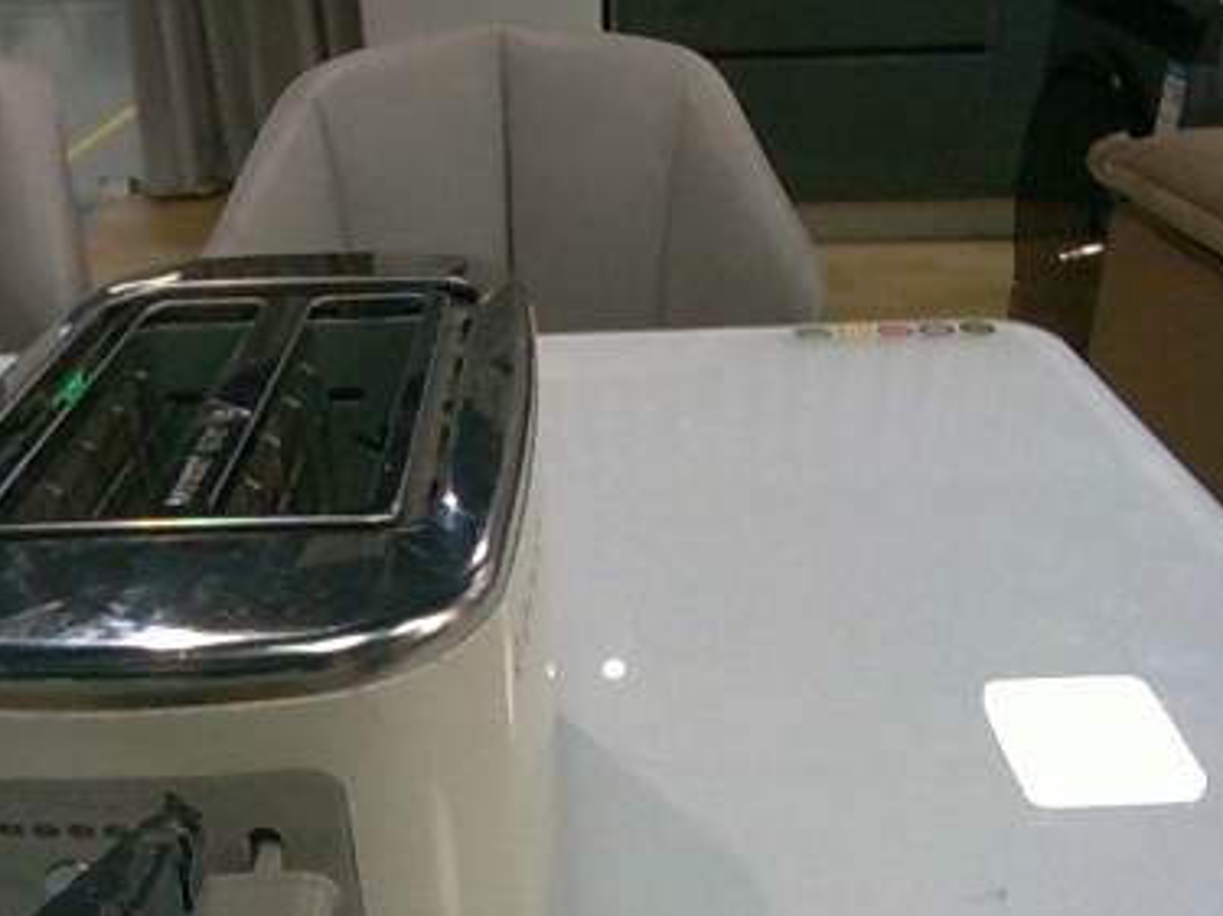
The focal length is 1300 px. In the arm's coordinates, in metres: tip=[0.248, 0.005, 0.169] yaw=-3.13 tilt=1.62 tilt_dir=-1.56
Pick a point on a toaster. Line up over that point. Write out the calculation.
Toaster: pixel (213, 679)
Going straight down, the gripper lands: below the image
Offset right in the image: about -0.079 m
Offset up in the image: about 0.126 m
Image right, in the arm's axes = (cos(yaw), sin(yaw)) = (cos(-3.13), sin(-3.13)) = (-1.000, -0.012)
Image up, in the arm's axes = (-sin(yaw), cos(yaw)) = (0.012, -1.000)
Move = offset right * image right + offset up * image up = -0.079 * (-1.000, -0.012) + 0.126 * (0.012, -1.000) = (0.081, -0.125) m
New position = tip + move = (0.248, 0.005) + (0.081, -0.125) = (0.329, -0.120) m
Distance to move = sqrt(0.081^2 + (-0.125)^2) = 0.149 m
Already lined up (within 0.02 m)? 0.149 >= 0.02, so no
